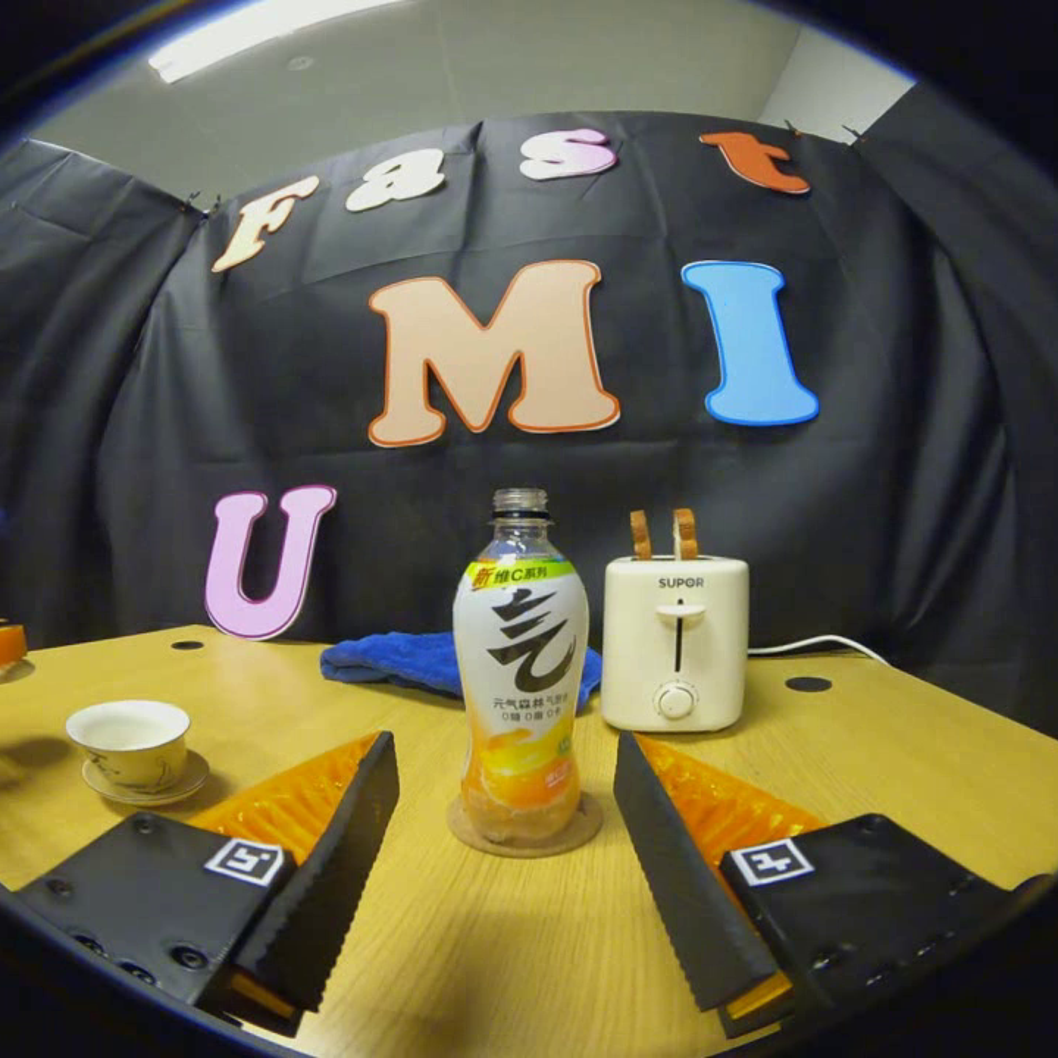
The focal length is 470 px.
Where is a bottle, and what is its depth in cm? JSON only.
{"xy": [522, 612], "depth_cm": 19.9}
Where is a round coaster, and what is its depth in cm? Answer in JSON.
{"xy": [588, 817], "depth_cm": 24.7}
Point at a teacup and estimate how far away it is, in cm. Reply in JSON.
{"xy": [143, 729], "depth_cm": 21.3}
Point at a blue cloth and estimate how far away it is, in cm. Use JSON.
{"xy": [404, 659], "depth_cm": 47.0}
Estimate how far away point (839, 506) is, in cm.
54.2
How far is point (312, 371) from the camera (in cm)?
76.0
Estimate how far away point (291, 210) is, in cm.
81.9
